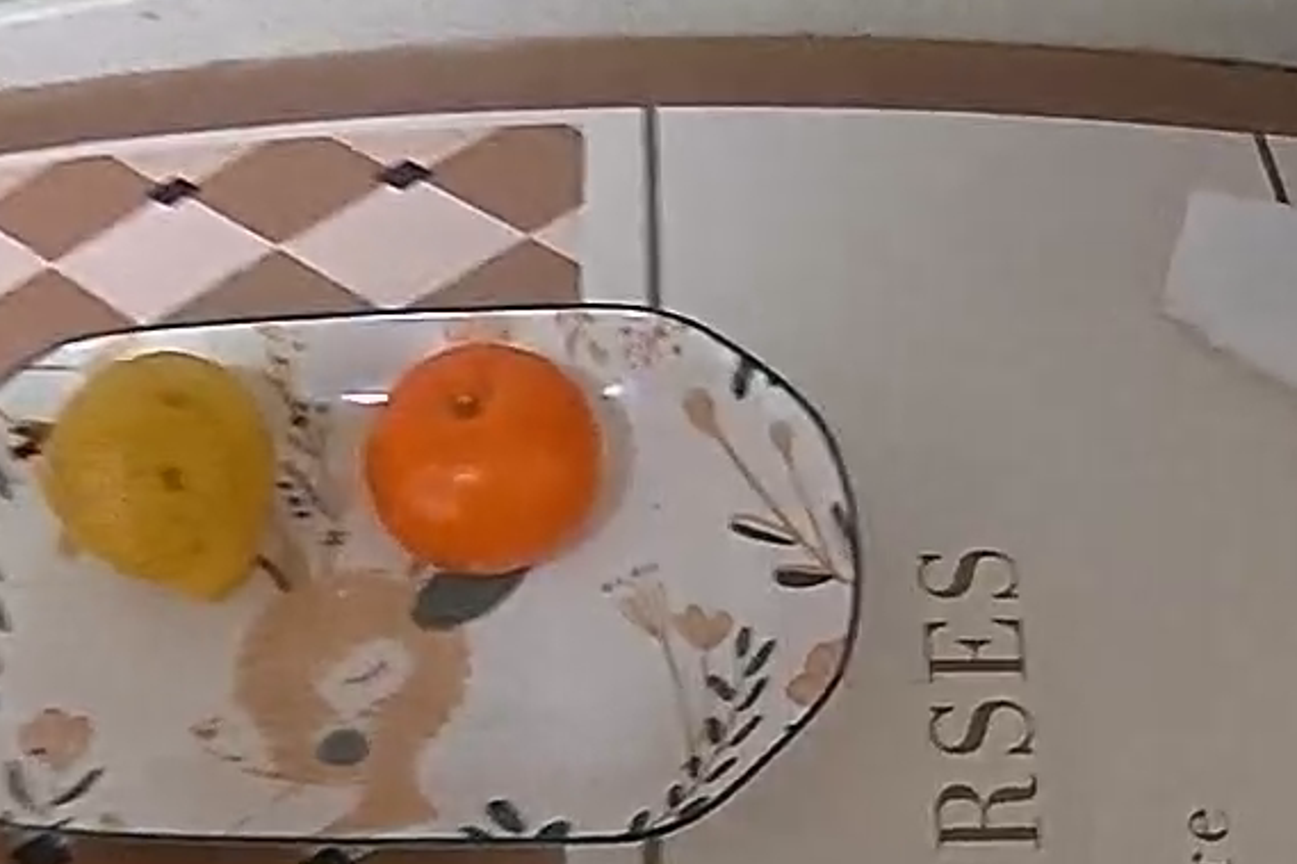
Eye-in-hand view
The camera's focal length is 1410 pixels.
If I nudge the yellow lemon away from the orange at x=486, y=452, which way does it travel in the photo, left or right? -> Left.
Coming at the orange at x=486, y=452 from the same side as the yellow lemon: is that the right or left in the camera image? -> Left.
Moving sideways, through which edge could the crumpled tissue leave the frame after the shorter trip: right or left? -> Right.
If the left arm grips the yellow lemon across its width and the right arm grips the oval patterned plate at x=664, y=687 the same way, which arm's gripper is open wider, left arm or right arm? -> Right arm.
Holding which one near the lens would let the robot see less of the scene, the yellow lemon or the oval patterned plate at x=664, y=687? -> The oval patterned plate.
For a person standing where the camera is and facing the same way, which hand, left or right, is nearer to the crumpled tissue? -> Right.
